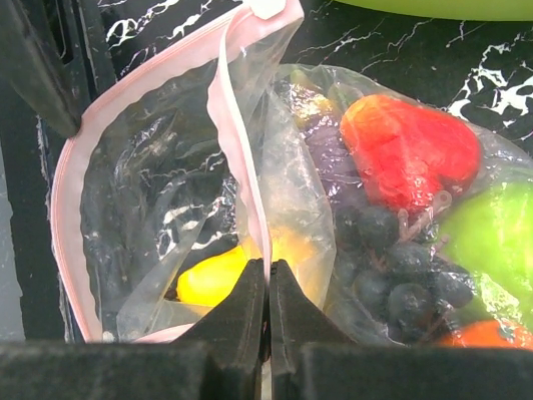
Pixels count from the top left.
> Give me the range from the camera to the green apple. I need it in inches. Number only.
7.1
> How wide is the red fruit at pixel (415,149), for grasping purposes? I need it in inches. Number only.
2.6
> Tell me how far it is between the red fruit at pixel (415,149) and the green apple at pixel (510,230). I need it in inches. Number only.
2.2
